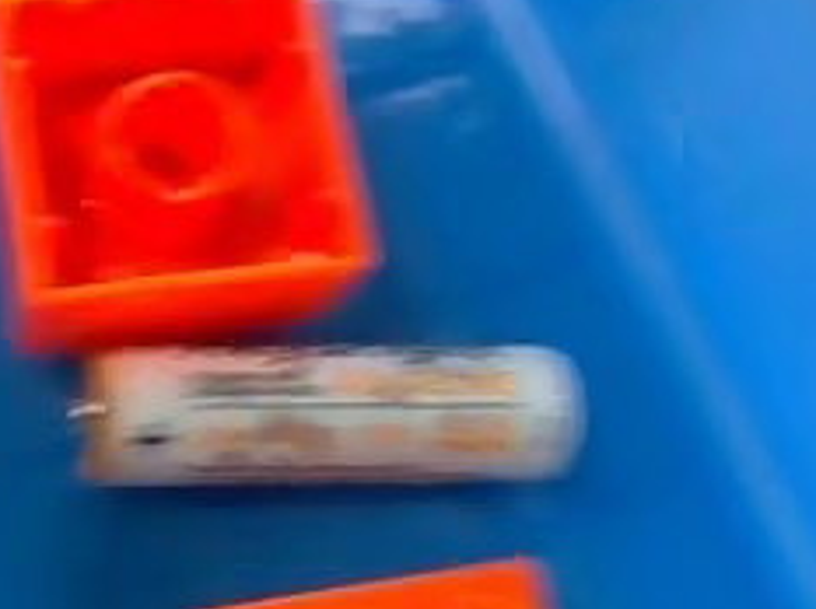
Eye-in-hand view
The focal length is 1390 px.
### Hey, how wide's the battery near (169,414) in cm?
Approximately 1.2 cm.

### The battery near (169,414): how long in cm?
Estimated 4.8 cm.

